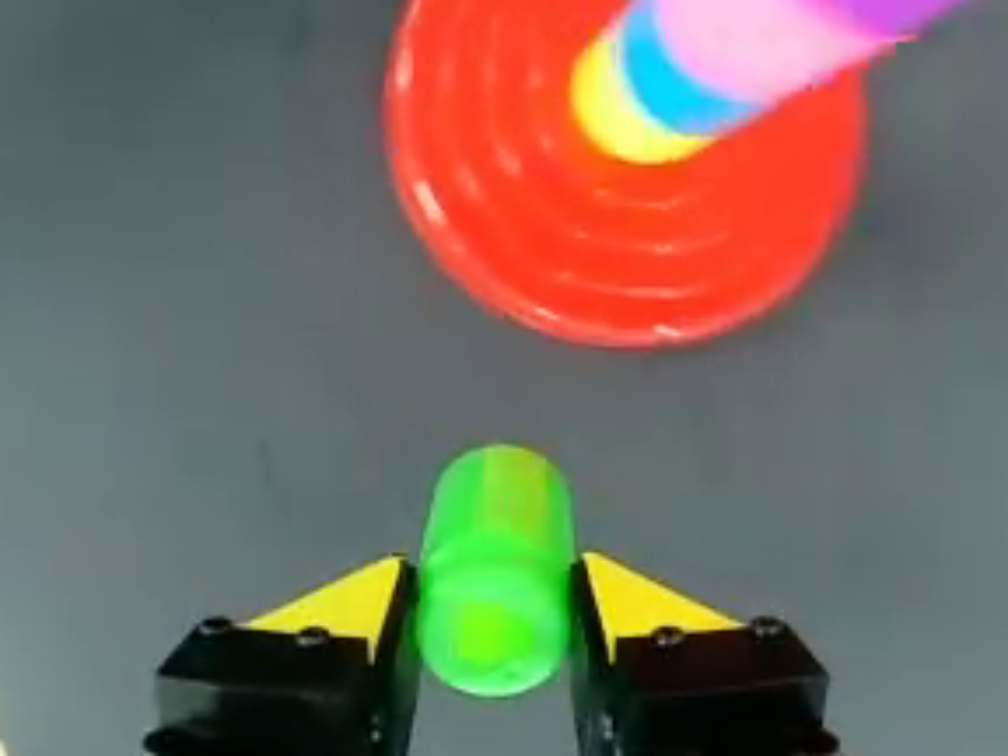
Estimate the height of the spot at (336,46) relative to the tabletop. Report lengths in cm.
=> 0.0
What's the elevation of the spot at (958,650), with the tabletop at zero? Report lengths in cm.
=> 0.0
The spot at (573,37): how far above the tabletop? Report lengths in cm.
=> 2.2
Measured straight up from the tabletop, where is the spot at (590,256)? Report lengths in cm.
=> 2.2
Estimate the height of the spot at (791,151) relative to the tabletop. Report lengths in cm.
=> 2.3
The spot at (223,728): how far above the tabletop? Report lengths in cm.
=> 19.0
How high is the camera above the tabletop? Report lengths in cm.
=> 26.1
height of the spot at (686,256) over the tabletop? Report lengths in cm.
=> 2.1
